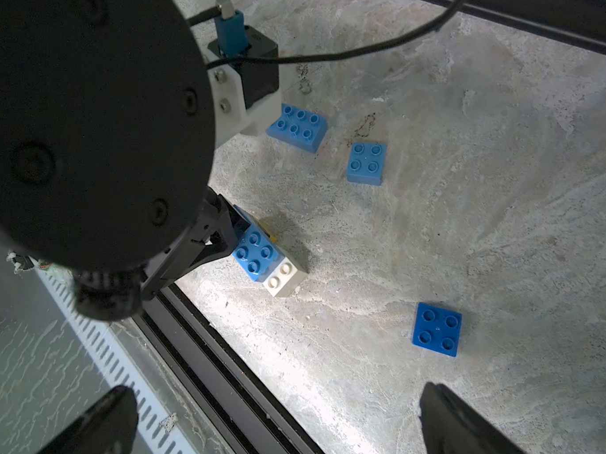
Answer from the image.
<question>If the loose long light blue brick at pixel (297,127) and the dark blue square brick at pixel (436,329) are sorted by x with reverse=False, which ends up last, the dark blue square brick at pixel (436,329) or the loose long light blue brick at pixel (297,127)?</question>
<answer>The dark blue square brick.</answer>
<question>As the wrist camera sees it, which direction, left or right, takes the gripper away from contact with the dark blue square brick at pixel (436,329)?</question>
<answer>Left.</answer>
